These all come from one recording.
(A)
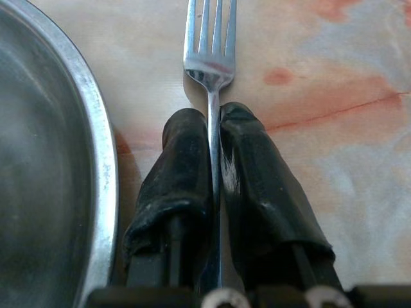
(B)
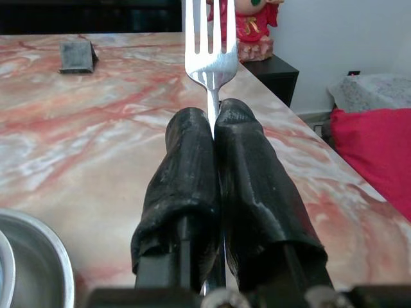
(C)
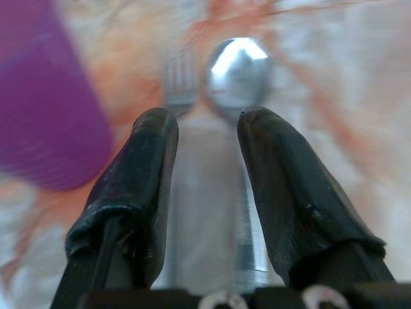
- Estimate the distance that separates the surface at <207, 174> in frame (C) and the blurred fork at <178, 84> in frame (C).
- Approx. 0.074 metres
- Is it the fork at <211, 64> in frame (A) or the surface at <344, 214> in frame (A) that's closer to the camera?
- The surface at <344, 214> in frame (A)
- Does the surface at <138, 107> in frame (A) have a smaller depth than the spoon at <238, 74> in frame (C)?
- Yep
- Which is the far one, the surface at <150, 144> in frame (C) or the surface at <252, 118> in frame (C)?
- The surface at <252, 118> in frame (C)
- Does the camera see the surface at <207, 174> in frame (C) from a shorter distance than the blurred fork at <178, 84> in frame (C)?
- Yep
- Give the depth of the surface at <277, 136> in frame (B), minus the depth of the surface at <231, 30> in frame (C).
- 0.160 metres
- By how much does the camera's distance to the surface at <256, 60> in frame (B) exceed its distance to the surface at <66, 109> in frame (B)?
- Approx. 0.710 metres
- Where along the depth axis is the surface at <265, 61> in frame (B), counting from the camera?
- Approx. 1.117 metres
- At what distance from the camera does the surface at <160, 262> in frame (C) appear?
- Approx. 0.070 metres
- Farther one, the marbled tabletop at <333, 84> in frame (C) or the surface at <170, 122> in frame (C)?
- The marbled tabletop at <333, 84> in frame (C)
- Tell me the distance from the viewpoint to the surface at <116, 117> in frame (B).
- Approx. 0.386 metres
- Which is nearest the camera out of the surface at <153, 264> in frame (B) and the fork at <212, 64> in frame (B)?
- The surface at <153, 264> in frame (B)
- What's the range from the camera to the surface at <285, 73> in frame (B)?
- Approx. 1.031 metres
